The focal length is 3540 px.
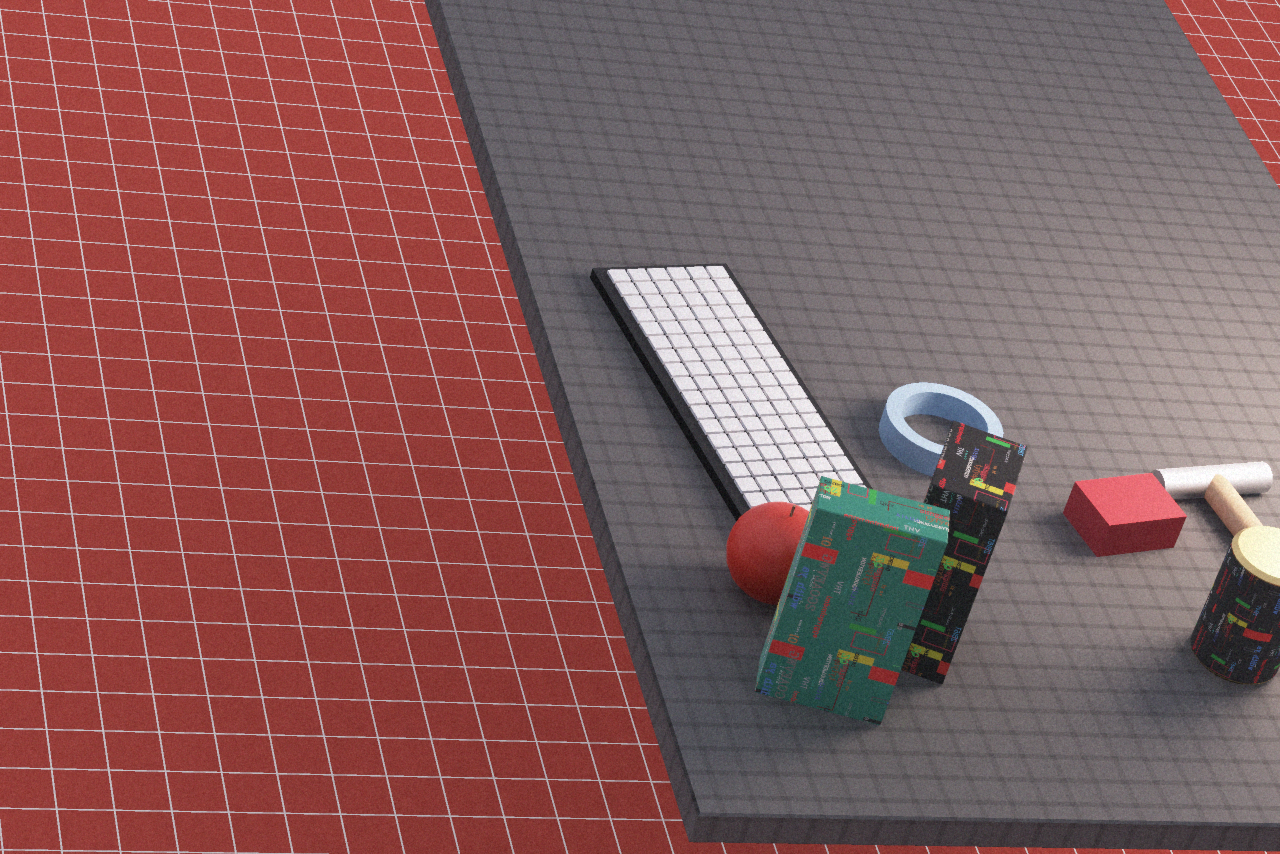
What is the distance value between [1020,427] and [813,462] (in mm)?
235

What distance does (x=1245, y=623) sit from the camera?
2785mm

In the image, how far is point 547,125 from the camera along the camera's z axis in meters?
3.25

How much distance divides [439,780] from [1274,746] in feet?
3.91

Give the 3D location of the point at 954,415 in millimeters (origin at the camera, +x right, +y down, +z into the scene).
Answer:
(268, -10, 3018)

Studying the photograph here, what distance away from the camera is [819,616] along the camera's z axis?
2.62 m

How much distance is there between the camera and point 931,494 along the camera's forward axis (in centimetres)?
264.1

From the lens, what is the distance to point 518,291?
306.6 centimetres

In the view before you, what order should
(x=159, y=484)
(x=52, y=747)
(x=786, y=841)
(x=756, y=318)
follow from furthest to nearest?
1. (x=159, y=484)
2. (x=52, y=747)
3. (x=756, y=318)
4. (x=786, y=841)

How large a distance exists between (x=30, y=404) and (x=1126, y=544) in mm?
1591

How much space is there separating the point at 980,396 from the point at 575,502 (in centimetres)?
116.1

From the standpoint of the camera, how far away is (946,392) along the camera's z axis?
9.880ft

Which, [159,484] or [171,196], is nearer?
[159,484]

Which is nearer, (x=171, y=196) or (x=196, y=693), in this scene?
(x=196, y=693)

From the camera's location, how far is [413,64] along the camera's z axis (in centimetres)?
485.5

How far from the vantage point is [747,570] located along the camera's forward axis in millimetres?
2725

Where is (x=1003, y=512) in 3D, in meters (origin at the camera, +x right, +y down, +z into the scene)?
(0.270, 0.064, 2.633)
